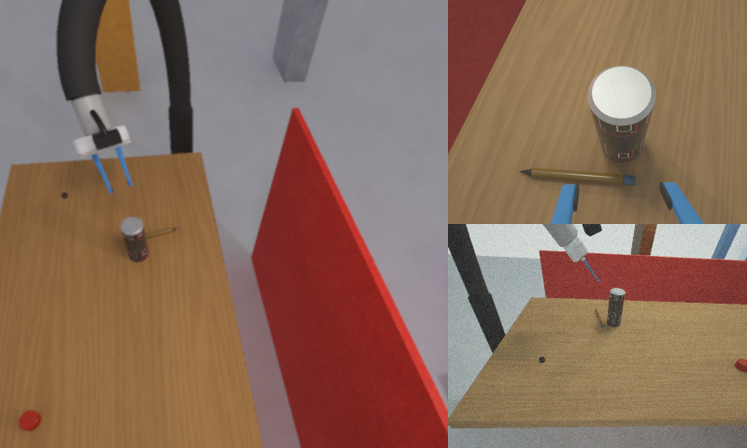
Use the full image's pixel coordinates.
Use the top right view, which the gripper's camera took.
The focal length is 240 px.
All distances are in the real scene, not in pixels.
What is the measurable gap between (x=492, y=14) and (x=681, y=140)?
734 millimetres

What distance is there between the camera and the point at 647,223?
0.877 ft

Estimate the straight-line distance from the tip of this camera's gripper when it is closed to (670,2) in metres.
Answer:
0.367

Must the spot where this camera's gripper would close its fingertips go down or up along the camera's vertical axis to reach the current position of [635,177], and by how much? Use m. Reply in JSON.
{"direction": "down", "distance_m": 0.039}

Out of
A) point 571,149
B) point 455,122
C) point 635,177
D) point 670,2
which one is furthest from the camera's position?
point 455,122

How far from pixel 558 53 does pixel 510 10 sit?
613 mm

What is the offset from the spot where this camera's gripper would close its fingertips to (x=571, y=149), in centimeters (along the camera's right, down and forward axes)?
(-4.3, 1.2, 19.3)

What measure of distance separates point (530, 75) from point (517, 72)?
0.071 ft

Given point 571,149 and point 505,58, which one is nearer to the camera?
point 571,149

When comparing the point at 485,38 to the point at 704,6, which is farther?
the point at 485,38

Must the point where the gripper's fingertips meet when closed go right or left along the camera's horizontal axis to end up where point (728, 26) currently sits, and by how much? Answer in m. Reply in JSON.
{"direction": "right", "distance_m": 0.186}

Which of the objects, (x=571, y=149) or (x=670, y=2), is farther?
(x=670, y=2)

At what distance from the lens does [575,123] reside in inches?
12.76

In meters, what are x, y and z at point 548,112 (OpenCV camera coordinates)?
(-0.068, 0.000, 0.335)

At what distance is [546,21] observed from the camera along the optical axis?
0.404 metres

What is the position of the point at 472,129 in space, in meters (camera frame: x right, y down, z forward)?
(-0.172, 0.023, 0.335)

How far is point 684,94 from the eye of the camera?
32.7 cm

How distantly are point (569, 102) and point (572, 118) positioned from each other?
25mm

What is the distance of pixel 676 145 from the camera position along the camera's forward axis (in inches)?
11.79

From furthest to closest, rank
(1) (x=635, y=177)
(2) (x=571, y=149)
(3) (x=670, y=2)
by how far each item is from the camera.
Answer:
1. (3) (x=670, y=2)
2. (2) (x=571, y=149)
3. (1) (x=635, y=177)

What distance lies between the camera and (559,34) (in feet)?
1.280

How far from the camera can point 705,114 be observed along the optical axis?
0.312 m

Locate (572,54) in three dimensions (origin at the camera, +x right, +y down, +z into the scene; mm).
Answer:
(-38, -87, 371)

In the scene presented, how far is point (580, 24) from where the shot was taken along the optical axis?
395mm

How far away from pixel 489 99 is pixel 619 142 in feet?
0.741

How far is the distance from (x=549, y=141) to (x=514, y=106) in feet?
0.245

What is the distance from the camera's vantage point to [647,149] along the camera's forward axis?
30.1cm
